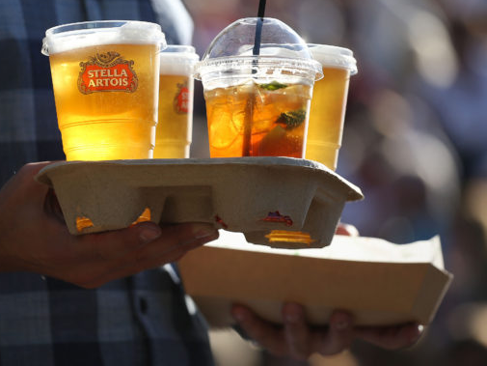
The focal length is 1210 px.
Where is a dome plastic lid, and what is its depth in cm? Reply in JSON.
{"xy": [269, 48], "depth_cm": 96.4}
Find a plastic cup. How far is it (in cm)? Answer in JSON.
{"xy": [106, 87], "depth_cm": 91.4}
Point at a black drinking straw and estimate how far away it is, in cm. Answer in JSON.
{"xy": [255, 51], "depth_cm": 95.3}
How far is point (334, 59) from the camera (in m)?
1.051
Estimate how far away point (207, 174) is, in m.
0.878
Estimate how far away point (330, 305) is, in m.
1.176
